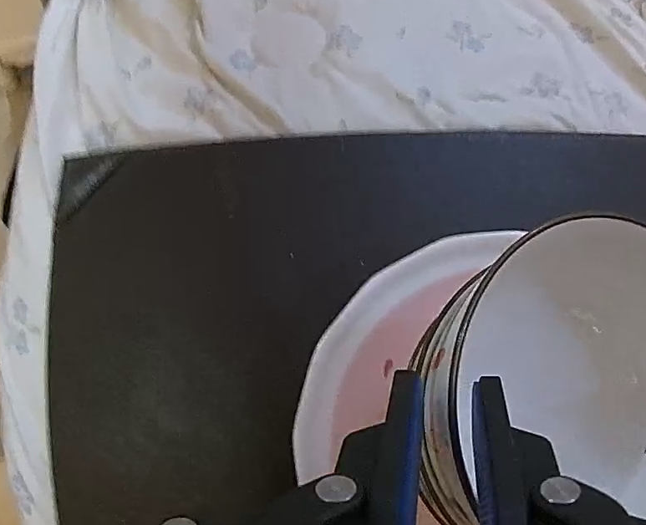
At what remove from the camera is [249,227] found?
11.05 inches

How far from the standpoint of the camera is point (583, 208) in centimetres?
28.9

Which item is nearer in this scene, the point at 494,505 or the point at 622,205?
the point at 494,505

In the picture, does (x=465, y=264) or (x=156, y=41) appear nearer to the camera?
(x=465, y=264)

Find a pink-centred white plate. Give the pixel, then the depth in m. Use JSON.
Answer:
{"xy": [355, 392], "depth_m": 0.220}

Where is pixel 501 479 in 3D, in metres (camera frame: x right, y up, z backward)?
(0.029, -0.037, -0.078)

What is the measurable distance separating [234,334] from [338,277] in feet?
0.204

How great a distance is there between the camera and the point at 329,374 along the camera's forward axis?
212mm

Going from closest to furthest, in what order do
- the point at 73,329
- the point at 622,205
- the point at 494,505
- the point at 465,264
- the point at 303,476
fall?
the point at 494,505 → the point at 303,476 → the point at 465,264 → the point at 73,329 → the point at 622,205

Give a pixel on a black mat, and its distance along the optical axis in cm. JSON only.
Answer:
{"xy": [188, 308], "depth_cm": 26.5}

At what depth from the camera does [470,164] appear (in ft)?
0.976

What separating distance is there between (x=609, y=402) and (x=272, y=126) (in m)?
0.239

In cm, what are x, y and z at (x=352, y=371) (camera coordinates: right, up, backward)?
(1.2, -4.7, -21.9)

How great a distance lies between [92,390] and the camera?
0.249 meters

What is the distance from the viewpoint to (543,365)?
0.147 meters

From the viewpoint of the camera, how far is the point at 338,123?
306mm

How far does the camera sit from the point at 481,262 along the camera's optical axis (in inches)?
9.21

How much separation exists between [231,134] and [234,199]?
44 mm

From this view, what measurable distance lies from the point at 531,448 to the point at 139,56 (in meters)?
0.334
